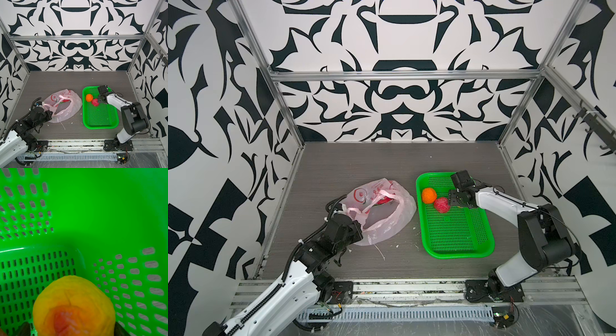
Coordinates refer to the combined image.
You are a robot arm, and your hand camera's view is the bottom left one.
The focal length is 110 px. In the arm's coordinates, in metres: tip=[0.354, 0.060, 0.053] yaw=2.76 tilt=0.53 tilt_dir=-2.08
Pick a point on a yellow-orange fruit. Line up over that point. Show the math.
Yellow-orange fruit: at (74, 315)
Going straight down, the gripper lands at: (73, 326)
Offset right in the image ≈ -0.002 m
Offset up in the image ≈ 0.018 m
Image right, in the arm's axes = (cos(yaw), sin(yaw)) = (cos(2.76), sin(2.76)) = (-0.928, 0.372)
Image up, in the arm's axes = (-sin(yaw), cos(yaw)) = (-0.372, -0.928)
Move = offset right · image right + offset up · image up = -0.002 · (-0.928, 0.372) + 0.018 · (-0.372, -0.928) = (-0.005, -0.017) m
New position = tip + move = (0.354, 0.060) + (-0.005, -0.017) = (0.349, 0.043) m
Distance to move = √((-0.005)² + (-0.017)²) = 0.018 m
Lined up before the move (within 0.02 m)? 0.018 < 0.02, so yes
